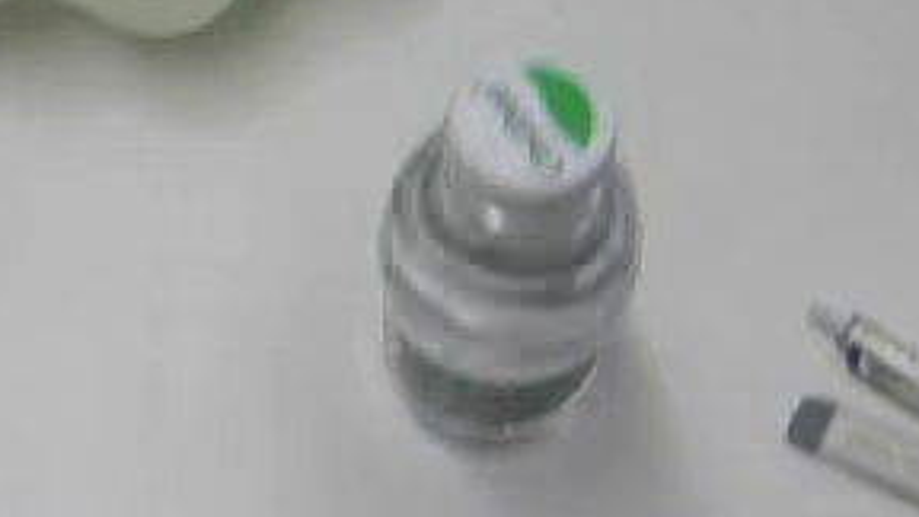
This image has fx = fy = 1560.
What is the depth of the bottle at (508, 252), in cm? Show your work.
Actual size ≈ 5.6 cm
Edges: (377, 263), (635, 242)
Apparent size = √((635 − 377)² + (263 − 242)²) = 259 px
Depth = focal length × actual size / apparent size = 1560 × 5.6 / 259 = 33.7 cm
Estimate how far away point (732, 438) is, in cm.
43.5
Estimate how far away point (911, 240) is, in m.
0.450
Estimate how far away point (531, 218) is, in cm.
29.8
